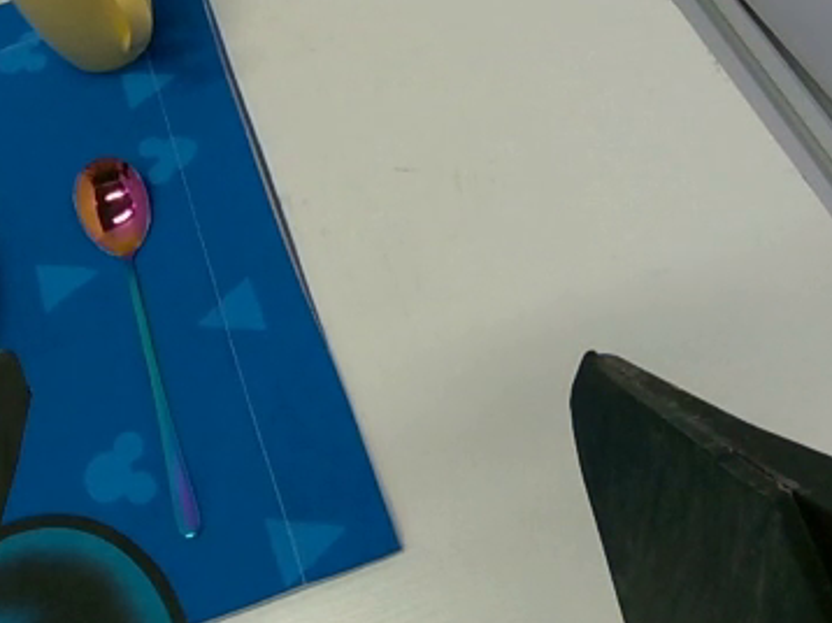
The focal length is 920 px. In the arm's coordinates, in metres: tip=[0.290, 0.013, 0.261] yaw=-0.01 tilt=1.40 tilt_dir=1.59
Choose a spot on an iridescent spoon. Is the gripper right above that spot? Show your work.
Iridescent spoon: pixel (110, 198)
Going straight down, the gripper lands at: (418, 621)
Gap right in the picture ≈ -0.146 m
Gap up in the picture ≈ 0.210 m
Picture right, in the arm's axes = (cos(yaw), sin(yaw)) = (cos(-0.01), sin(-0.01)) = (1.000, -0.010)
Picture up, in the arm's axes = (-sin(yaw), cos(yaw)) = (0.010, 1.000)
Move = gap right × picture right + gap up × picture up = -0.146 × (1.000, -0.010) + 0.210 × (0.010, 1.000) = (-0.144, 0.211) m
Target = tip + move = (0.290, 0.013) + (-0.144, 0.211) = (0.146, 0.224) m
Distance to move = √((-0.144)² + 0.211²) = 0.255 m
Lined up (within 0.02 m)? 0.255 ≥ 0.02, so no
